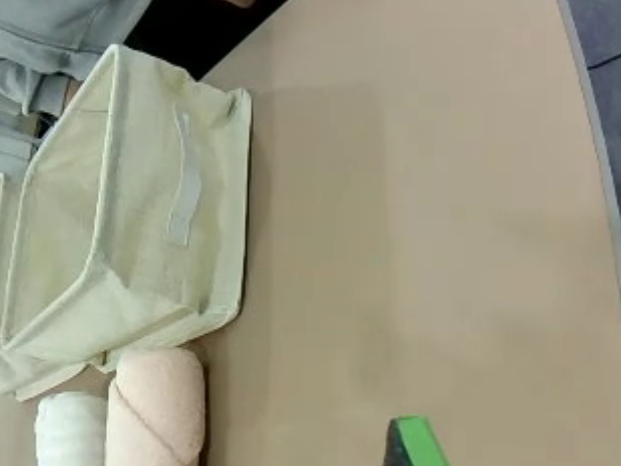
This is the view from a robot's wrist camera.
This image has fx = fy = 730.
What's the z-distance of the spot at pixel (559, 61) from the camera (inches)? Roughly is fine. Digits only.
15
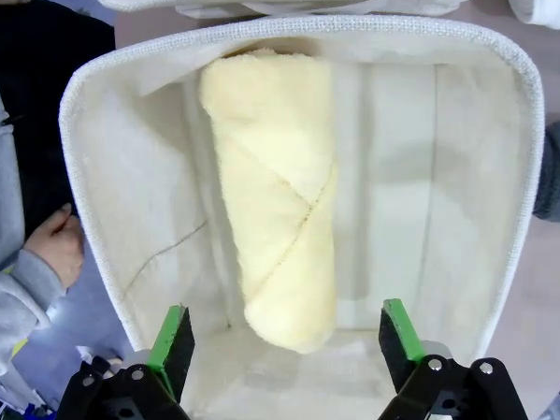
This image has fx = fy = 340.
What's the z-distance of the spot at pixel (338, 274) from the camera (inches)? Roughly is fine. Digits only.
12
